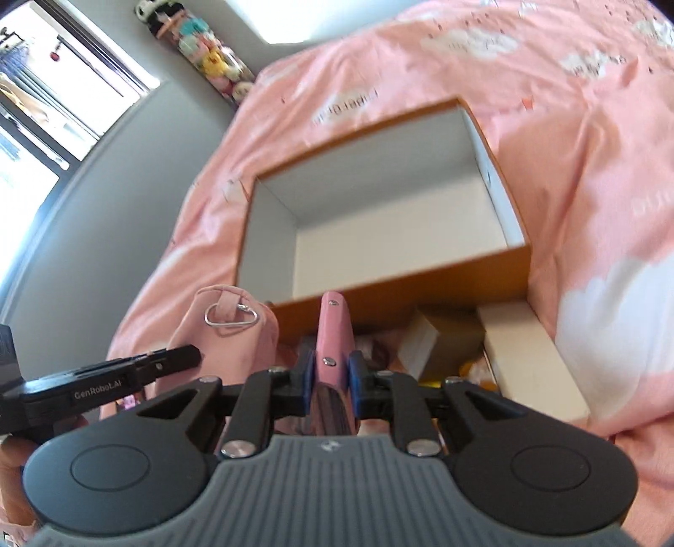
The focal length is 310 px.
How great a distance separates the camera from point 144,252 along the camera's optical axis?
4.562 ft

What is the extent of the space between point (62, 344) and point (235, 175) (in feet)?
3.72

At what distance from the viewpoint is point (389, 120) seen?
35.8cm

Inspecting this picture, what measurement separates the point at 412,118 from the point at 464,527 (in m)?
0.41

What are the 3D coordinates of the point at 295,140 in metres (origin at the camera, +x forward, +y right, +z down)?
(0.641, -0.078, -0.313)

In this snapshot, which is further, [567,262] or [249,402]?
[567,262]

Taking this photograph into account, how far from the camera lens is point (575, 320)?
184mm

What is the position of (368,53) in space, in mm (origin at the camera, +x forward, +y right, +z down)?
(606, 89, -550)

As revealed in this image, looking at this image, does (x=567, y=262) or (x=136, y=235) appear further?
(x=136, y=235)

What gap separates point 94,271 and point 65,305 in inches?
8.63

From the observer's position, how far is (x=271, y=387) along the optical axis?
8.9 cm

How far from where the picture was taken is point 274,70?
1014mm

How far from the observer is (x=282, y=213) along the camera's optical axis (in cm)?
48.5

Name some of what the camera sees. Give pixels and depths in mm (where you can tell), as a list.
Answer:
- pink pouch [231,331]
- flat pink case [335,331]: 140 mm
- gold-brown box [446,335]: 236 mm
- long cream box [531,357]: 212 mm

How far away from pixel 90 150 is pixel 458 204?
68.02 inches

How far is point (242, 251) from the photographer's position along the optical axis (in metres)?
0.38

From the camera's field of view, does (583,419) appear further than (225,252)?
No

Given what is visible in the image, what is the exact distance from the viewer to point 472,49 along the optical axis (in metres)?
0.52
